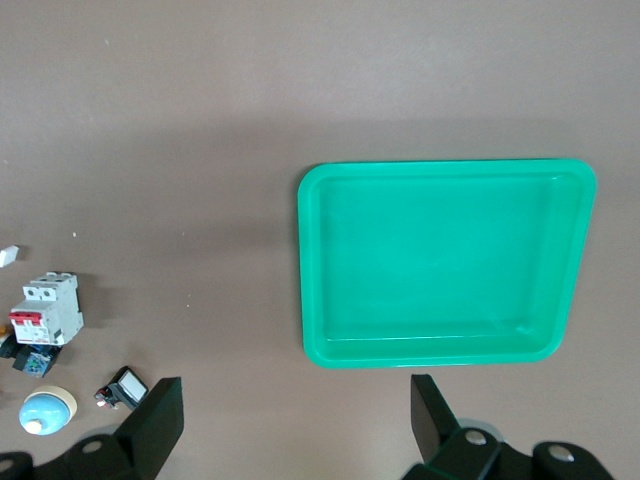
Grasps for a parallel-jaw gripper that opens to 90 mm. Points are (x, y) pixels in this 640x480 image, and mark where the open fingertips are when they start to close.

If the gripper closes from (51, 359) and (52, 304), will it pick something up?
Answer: No

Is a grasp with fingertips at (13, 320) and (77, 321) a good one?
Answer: Yes

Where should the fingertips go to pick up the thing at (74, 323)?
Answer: [[23, 294], [67, 345]]

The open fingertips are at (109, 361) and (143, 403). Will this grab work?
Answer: Yes

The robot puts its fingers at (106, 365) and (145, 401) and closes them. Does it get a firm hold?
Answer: Yes

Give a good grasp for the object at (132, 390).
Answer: [[118, 407], [119, 363]]

